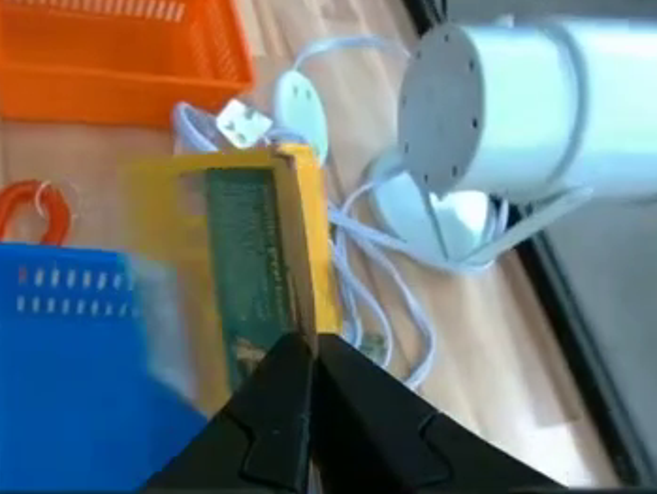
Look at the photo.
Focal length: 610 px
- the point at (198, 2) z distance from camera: 16.3 inches
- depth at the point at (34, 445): 10.5 inches
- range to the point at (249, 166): 4.8 inches
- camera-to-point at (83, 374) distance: 11.5 inches
